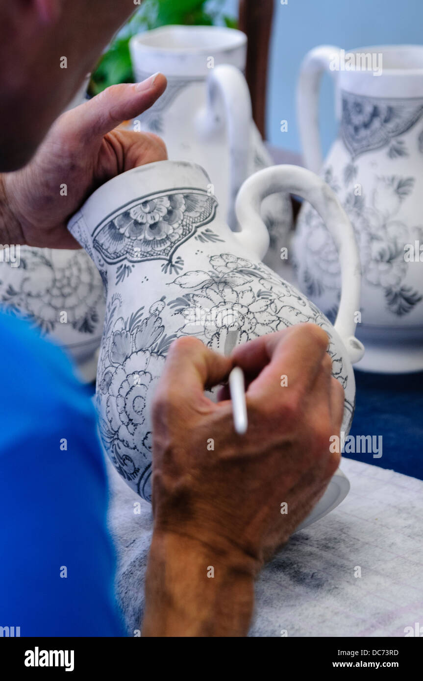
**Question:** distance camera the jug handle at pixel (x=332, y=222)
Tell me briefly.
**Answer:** 868 millimetres.

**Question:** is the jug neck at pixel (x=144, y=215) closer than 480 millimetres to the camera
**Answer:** no

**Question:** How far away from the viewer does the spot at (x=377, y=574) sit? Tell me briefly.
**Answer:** 802 millimetres or so.

